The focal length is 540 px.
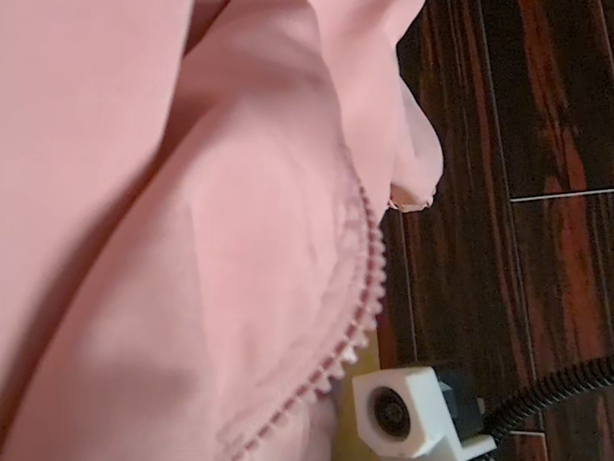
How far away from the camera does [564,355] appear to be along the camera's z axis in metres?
0.639

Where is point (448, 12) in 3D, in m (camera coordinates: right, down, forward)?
(0.161, -0.249, 0.702)

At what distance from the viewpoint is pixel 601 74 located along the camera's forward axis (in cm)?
66.0

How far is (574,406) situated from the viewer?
0.634 metres

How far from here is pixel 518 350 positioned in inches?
25.46

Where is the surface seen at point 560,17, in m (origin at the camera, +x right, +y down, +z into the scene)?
(0.268, -0.225, 0.676)

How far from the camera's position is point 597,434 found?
629mm

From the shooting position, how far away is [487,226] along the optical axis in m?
0.666

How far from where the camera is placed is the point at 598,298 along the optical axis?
0.638 meters

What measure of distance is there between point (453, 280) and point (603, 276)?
0.441ft

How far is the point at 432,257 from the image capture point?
2.214ft

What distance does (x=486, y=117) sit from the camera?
679 millimetres

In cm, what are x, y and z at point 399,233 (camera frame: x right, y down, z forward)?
(9.8, 0.1, 68.5)
